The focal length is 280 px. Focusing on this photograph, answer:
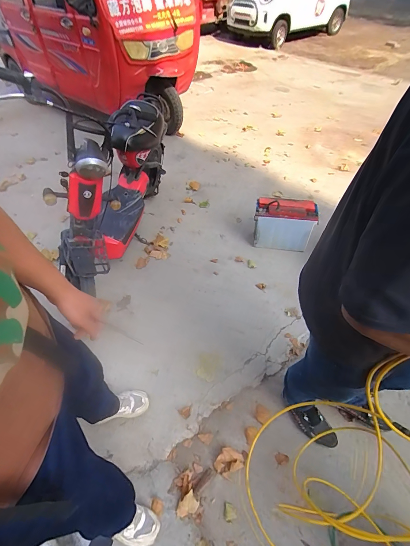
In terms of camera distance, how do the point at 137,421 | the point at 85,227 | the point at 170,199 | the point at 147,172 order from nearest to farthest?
1. the point at 137,421
2. the point at 85,227
3. the point at 147,172
4. the point at 170,199

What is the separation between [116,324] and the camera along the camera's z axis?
149.0 cm

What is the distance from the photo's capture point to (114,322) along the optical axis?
4.917 feet

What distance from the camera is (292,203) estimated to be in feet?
5.445

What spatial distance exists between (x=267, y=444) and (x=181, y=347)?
0.571 m

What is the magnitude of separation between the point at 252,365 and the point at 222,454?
40.4 centimetres

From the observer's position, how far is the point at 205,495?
1073 mm

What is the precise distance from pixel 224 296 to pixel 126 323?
568 mm

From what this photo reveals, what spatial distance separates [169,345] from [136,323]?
0.224 m

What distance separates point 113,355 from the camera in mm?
1366

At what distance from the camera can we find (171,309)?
5.232 ft

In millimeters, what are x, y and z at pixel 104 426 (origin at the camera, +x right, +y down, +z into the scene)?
(-424, 646, 1179)

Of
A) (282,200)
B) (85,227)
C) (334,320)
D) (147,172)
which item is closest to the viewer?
(334,320)

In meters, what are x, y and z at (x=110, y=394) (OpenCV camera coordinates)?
(-0.388, 0.497, 1.146)

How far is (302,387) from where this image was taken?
0.963 m

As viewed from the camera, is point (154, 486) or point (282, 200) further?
point (282, 200)

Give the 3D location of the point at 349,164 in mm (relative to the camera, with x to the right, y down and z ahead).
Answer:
(1145, -867, 2226)

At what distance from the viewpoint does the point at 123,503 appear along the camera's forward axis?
2.236 ft

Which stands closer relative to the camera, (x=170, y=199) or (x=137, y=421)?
(x=137, y=421)

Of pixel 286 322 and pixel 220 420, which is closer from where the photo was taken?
pixel 220 420

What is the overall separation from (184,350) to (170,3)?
2.492 meters

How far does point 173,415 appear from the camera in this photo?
48.06 inches

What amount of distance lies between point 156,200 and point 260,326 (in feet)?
4.227
